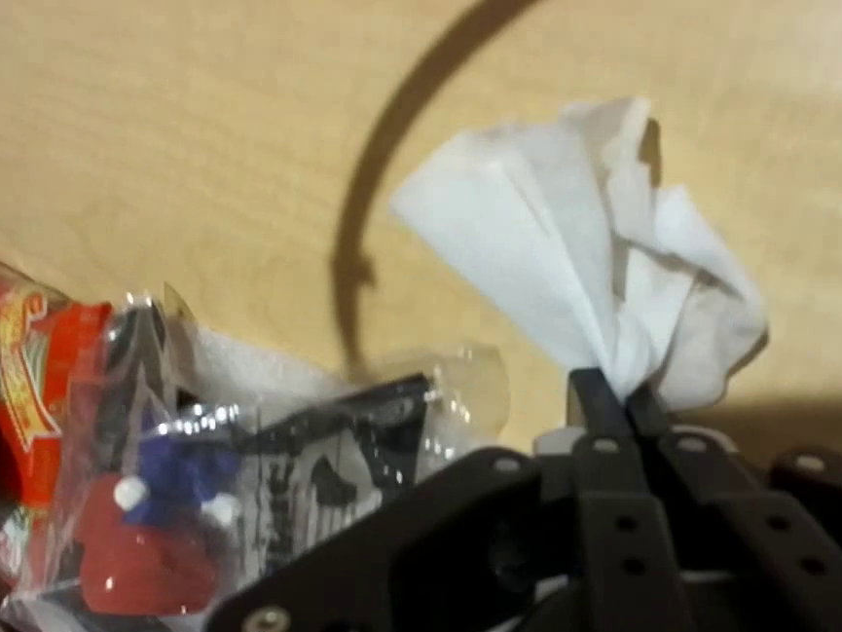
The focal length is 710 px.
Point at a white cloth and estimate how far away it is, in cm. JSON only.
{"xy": [590, 251], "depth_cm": 15.3}
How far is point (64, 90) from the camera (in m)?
0.297
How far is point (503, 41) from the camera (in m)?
0.189
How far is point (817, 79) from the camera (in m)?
0.152
